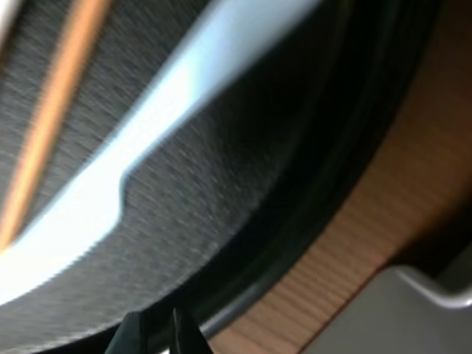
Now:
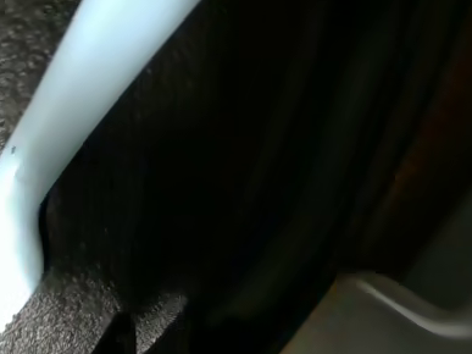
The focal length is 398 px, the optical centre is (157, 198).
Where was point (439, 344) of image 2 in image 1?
[443, 313]
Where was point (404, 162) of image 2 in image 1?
[439, 188]
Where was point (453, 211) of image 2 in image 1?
out of view
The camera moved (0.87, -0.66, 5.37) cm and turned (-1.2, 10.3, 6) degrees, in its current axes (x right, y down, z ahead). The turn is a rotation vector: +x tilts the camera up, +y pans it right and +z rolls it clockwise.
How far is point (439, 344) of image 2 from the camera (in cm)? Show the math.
Same point in image 1: (443, 313)
Lens distortion: too large to triangulate
Estimated depth ≈ 8.4 cm
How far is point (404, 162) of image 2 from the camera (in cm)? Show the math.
Same point in image 1: (439, 188)
Lens distortion: small
With the camera's turn undone = (439, 188) rotated by (1.2, -10.3, -6) degrees = (341, 158)
Shift in x = 341 - 404 = -63 px
Pixels from centre = 341 - 157 = 184 px
Depth = (focal length · move right - pixels from centre · move ahead) / shift = (398 · 0.87 - 184 · 5.37) / (-63) = (346.26 - 988.08) / (-63) = -641.82 / (-63) = 10.2 cm
